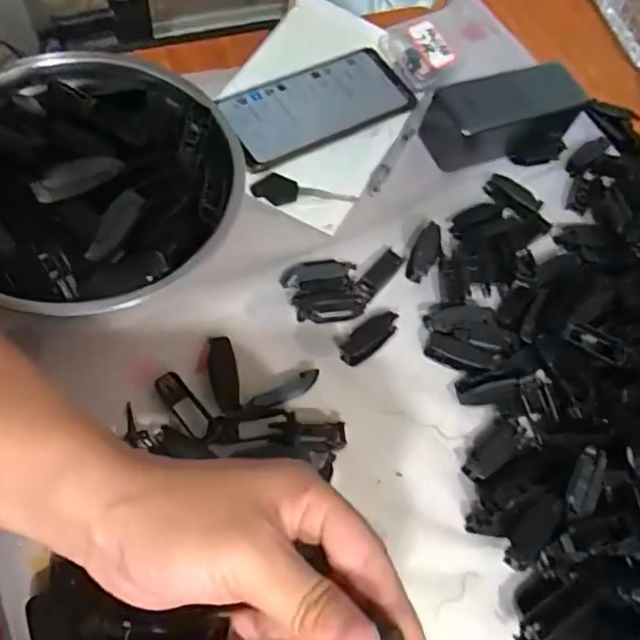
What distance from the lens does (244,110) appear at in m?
0.457

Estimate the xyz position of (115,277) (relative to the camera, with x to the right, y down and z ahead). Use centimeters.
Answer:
(-12.1, -2.5, 33.0)

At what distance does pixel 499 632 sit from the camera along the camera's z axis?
1.080ft

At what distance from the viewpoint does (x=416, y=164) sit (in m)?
0.467

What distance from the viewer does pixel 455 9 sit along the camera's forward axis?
21.41 inches

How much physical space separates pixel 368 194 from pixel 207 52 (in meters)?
0.191

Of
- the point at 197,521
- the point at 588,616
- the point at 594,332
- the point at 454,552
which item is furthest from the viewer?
the point at 594,332

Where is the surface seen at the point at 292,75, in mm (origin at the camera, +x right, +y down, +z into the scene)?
(-23, -209, 477)

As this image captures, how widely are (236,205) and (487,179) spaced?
225 mm

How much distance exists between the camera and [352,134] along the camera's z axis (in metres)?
0.463

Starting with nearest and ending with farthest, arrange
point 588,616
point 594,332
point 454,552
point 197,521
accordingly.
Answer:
point 197,521 < point 588,616 < point 454,552 < point 594,332

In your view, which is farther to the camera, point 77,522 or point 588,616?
point 588,616

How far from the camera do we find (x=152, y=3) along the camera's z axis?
1.371 m

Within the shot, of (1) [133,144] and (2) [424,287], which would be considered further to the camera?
(2) [424,287]

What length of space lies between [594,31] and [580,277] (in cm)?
35.3

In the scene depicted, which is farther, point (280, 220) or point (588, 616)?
point (280, 220)

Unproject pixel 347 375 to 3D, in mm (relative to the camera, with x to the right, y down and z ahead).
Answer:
(19, 38, 386)

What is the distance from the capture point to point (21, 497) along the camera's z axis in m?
0.209

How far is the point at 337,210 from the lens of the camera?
1.446 feet

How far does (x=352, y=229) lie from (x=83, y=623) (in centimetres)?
30.4

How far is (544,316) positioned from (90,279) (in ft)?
1.015

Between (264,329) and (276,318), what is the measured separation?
13 mm

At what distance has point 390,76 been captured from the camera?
49.1cm
